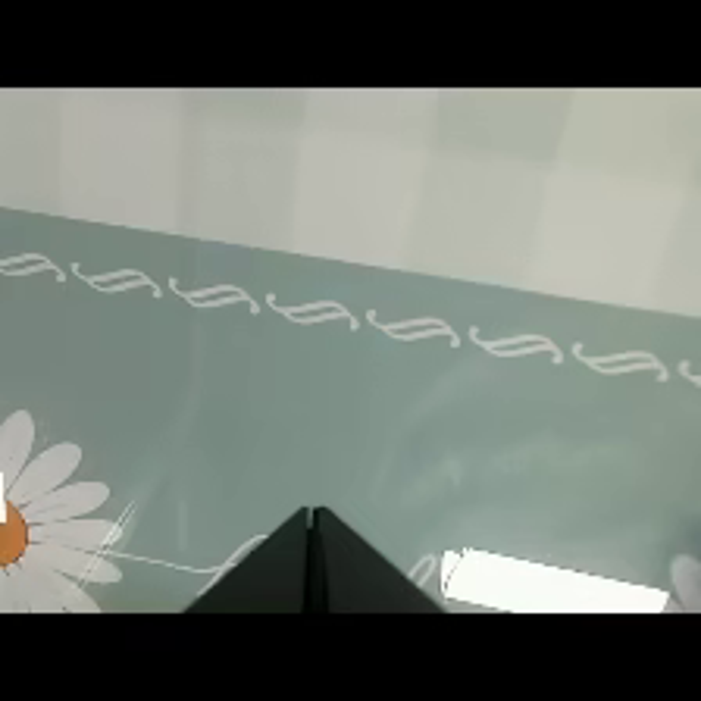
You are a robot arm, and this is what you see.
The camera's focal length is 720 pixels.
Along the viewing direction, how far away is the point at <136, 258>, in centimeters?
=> About 26.4 centimeters.
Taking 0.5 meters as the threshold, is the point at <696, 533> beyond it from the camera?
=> nope
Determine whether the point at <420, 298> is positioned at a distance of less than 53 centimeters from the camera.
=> yep
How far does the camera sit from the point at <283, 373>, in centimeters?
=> Around 26.9 centimeters.
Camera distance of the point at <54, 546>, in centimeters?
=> The camera is 31.4 centimeters from the point at <54, 546>.
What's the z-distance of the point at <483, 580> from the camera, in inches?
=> Somewhere near 11.4 inches.
